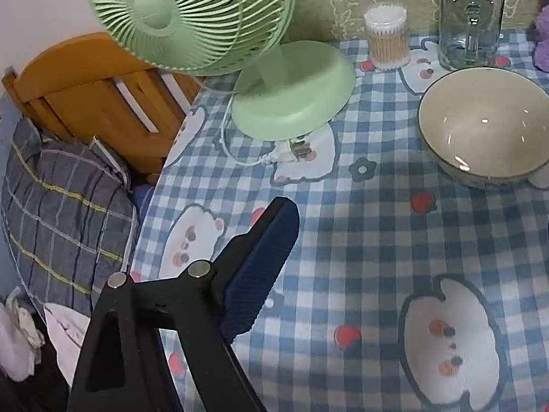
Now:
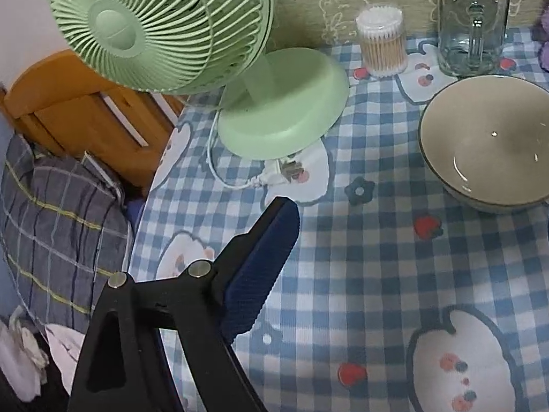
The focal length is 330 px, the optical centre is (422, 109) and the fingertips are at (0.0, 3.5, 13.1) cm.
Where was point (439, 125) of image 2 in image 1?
[436, 111]
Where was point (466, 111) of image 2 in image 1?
[461, 99]
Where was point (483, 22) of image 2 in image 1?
[479, 21]
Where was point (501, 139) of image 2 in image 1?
[491, 124]
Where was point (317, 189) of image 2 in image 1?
[323, 167]
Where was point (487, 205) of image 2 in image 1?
[475, 178]
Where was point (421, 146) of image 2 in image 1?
[420, 130]
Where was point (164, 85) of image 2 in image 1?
[190, 64]
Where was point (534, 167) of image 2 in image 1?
[521, 148]
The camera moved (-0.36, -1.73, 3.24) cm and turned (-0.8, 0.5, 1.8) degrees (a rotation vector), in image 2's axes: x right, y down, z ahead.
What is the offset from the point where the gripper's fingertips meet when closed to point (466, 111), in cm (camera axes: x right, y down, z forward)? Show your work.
Match in image 1: (461, 99)
Lens distortion: small
With the camera's turn undone = (461, 99) rotated by (0.8, -0.5, -1.8) degrees = (458, 93)
Disparity in y = 93 - 111 = -18 px
Pixels from centre = 93 - 109 = -16 px
Depth = (focal length * move down - pixels from centre * move ahead) / disparity = (330 * (-1.73) - (-16) * 3.24) / (-18) = (-570.9 - (-51.84)) / (-18) = -519.06 / (-18) = 28.8 cm
Right of the camera = (x - centre x) * depth / focal length = (466 - 422) * 28.8 / 330 = 3.8 cm
Down from the camera = (y - centre y) * depth / focal length = (111 - 109) * 28.8 / 330 = 0.2 cm
From the fingertips = (right, down, depth) - fingertips = (3.8, 0.2, 28.8) - (0.0, 3.5, 13.1) = (3.8, -3.3, 15.7) cm
Between the fingers? no
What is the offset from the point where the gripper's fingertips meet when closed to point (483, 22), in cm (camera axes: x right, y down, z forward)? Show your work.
Match in image 1: (479, 21)
Lens distortion: too large to triangulate
Depth ~ 31.2 cm
Right of the camera ~ 6.1 cm
Down from the camera ~ -8.5 cm
From the fingertips = (right, down, depth) - fingertips = (6.1, -8.5, 31.2) - (0.0, 3.5, 13.1) = (6.1, -12.0, 18.1) cm
Between the fingers? no
